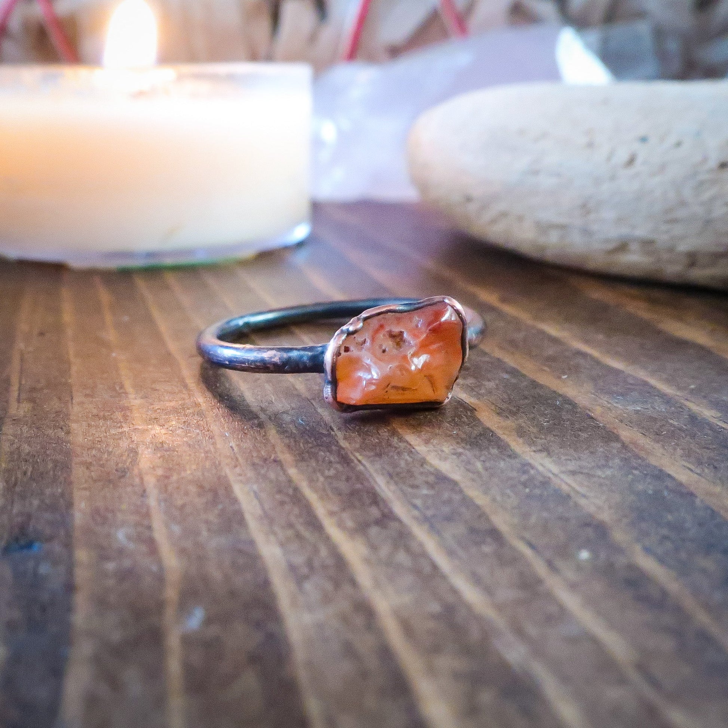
Input: How long is the ring physically? No need to be exact. Say it as you would aloud.
Output: two centimetres
